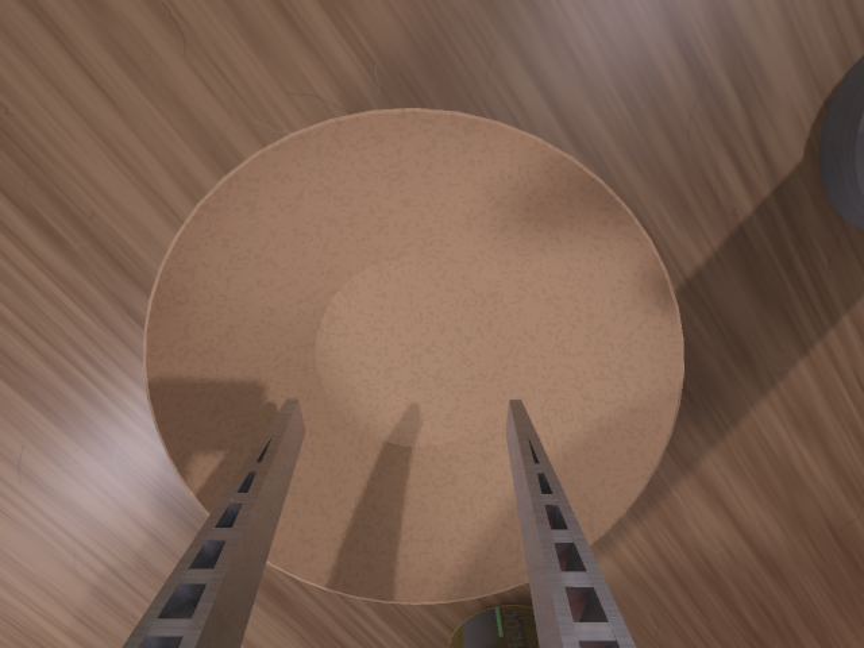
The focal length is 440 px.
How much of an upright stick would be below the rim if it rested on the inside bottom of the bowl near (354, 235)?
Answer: 4.4 cm
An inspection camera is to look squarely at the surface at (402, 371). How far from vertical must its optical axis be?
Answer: 0°
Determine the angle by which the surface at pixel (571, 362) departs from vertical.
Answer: 54°
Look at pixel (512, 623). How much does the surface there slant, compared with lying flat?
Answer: 90°
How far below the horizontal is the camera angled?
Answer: 73°
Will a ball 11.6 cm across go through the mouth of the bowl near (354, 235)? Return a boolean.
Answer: true
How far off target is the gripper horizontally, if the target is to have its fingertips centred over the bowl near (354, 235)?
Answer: 0.9 cm
